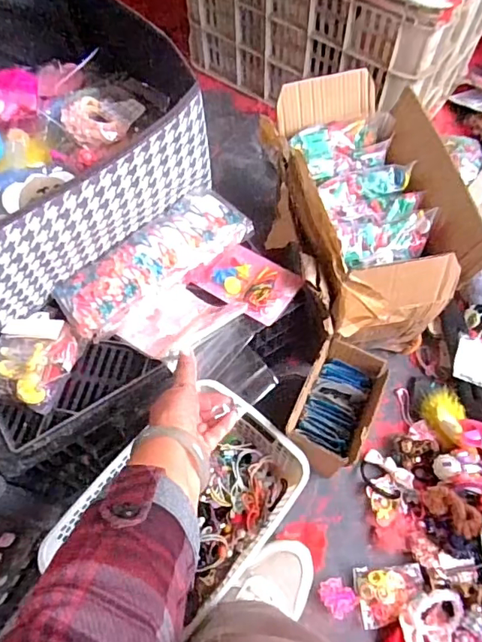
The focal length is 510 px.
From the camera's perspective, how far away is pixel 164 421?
0.48 metres

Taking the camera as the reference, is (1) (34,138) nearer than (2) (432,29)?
Yes

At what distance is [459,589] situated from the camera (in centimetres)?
61.6

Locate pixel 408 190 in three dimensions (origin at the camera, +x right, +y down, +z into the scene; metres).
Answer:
(0.217, -0.170, 0.668)

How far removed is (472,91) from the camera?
1045 millimetres

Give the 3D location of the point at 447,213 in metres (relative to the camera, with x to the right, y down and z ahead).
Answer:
(0.247, -0.129, 0.614)

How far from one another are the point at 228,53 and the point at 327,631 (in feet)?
3.23

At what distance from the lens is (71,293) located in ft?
1.92

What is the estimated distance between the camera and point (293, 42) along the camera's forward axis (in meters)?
0.89

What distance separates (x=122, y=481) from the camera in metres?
0.38

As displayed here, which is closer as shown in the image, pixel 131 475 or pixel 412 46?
pixel 131 475

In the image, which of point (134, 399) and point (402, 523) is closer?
point (134, 399)

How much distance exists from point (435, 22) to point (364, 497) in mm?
669

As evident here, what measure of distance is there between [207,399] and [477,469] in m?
0.39

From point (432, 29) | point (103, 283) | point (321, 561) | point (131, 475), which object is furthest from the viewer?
point (432, 29)

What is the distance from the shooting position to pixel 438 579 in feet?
2.07

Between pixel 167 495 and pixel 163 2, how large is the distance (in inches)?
37.36

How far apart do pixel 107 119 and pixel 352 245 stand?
329 millimetres

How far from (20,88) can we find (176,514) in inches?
21.11

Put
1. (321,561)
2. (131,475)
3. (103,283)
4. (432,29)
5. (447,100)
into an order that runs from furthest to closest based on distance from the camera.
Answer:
(447,100)
(432,29)
(321,561)
(103,283)
(131,475)

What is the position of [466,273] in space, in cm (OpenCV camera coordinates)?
(26.4, -5.6, 60.1)

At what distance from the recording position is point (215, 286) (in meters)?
0.62

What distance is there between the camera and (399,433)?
28.47 inches
